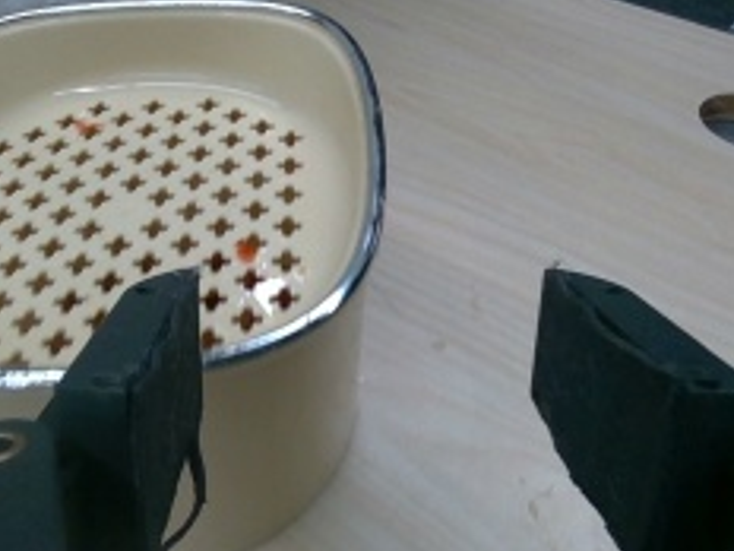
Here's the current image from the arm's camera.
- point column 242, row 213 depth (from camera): 7.5 inches
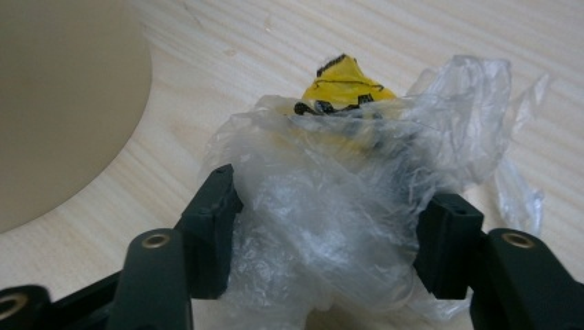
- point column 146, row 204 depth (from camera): 4.5 inches
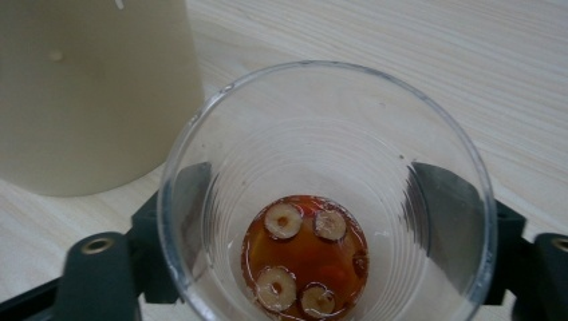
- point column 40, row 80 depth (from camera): 3.3 inches
